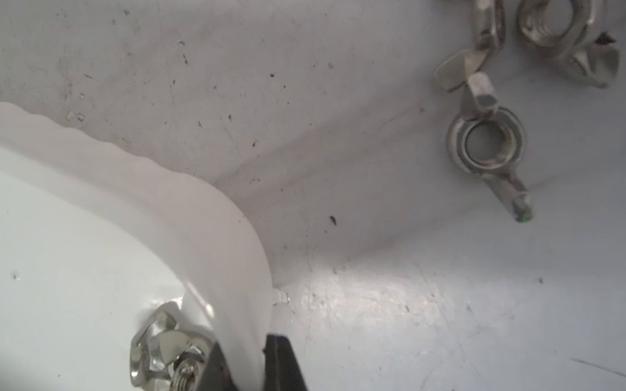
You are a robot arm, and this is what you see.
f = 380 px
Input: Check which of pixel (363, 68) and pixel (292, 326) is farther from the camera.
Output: Pixel (292, 326) is further.
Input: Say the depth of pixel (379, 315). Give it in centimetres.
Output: Estimated at 14.3 cm.
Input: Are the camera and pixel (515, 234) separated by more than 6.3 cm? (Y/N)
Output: Y
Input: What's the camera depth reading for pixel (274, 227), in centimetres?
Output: Depth: 13.9 cm.
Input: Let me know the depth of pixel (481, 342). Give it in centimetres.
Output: Depth: 14.1 cm.
